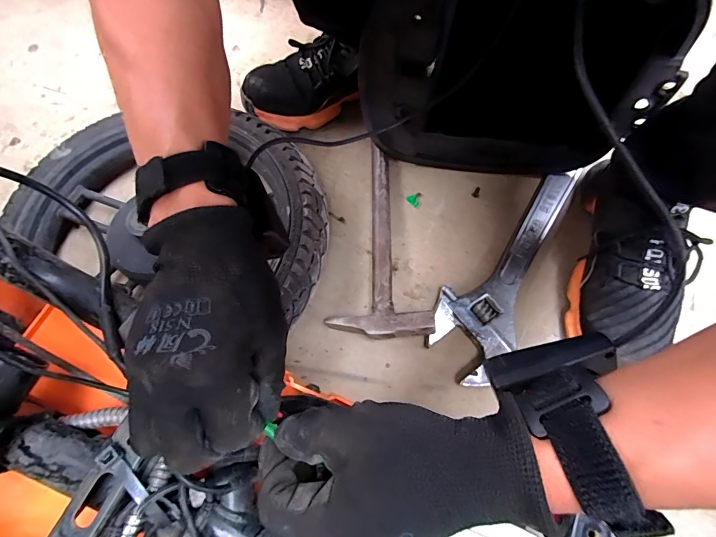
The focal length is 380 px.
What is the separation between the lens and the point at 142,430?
200 mm

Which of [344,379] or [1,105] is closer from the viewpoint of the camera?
[344,379]

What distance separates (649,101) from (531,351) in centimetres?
32.7

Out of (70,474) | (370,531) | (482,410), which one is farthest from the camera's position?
(482,410)

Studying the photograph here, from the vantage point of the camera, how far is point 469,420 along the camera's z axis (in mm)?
190

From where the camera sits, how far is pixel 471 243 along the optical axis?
0.484 meters

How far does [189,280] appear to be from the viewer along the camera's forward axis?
20.0 centimetres

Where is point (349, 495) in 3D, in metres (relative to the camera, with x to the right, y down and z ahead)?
(-0.004, 0.105, 0.177)

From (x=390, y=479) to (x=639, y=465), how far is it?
9.8cm

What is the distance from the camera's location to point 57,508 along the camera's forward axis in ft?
0.967

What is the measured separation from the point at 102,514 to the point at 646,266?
0.488 meters

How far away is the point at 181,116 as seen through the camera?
225 mm

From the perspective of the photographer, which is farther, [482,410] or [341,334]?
[341,334]

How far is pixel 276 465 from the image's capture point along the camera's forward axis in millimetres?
222

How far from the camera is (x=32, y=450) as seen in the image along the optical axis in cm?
24.5

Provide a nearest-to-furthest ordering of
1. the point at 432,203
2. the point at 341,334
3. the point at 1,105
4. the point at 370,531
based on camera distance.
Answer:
the point at 370,531, the point at 341,334, the point at 432,203, the point at 1,105

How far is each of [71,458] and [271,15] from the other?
68.9 centimetres

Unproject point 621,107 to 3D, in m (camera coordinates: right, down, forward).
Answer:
(0.273, -0.167, 0.396)

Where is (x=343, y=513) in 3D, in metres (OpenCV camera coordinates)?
(-0.007, 0.113, 0.176)

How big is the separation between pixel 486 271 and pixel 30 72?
2.554 ft

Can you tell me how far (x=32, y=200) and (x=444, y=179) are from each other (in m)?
0.511

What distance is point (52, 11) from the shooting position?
68.0 cm

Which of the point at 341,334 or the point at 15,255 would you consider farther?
the point at 341,334
